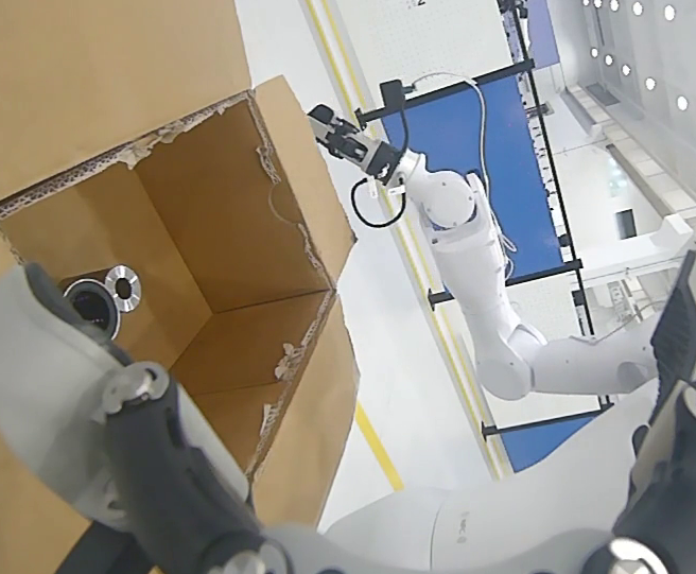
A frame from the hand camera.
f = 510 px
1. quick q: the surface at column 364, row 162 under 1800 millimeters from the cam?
Yes
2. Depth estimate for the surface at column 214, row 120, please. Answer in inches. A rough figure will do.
Around 20 inches.
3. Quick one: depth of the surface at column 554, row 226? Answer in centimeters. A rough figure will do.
326 centimeters from the camera.
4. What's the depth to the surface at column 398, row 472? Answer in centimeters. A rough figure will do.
The depth is 265 centimeters.
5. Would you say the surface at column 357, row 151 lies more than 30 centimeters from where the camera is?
Yes
